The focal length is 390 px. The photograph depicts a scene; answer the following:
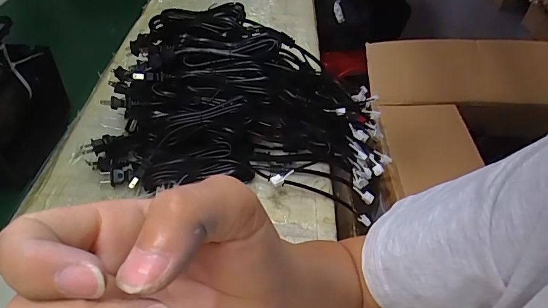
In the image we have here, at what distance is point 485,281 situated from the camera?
0.286 m

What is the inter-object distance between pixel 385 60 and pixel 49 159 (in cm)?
71.3

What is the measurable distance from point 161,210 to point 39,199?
0.475 m

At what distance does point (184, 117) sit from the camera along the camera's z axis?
1.713 ft

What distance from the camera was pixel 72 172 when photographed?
1.776 feet

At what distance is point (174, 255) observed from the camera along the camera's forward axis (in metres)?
0.115

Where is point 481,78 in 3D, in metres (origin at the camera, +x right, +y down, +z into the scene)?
(0.447, -0.163, 0.920)

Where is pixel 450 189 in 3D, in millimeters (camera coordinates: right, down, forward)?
(146, 30, 347)

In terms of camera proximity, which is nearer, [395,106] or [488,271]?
[488,271]

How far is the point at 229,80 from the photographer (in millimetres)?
565

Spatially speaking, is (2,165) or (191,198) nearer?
(191,198)

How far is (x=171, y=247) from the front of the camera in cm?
11.5

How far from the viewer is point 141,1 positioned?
1.337 m

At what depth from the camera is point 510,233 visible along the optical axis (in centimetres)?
27.6

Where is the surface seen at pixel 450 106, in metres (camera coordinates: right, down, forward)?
(0.342, -0.091, 0.819)

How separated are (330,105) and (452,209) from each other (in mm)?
329

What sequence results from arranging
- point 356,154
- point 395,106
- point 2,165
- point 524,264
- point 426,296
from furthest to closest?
point 395,106 > point 356,154 > point 2,165 > point 426,296 > point 524,264

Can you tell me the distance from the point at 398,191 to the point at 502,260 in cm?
38.4

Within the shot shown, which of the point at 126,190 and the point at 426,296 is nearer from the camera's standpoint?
the point at 426,296

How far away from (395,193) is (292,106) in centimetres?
22.5

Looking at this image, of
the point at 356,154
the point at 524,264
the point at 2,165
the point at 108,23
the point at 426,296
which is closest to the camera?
the point at 524,264

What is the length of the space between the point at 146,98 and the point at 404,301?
41.8 centimetres

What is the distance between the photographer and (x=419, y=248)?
314 mm
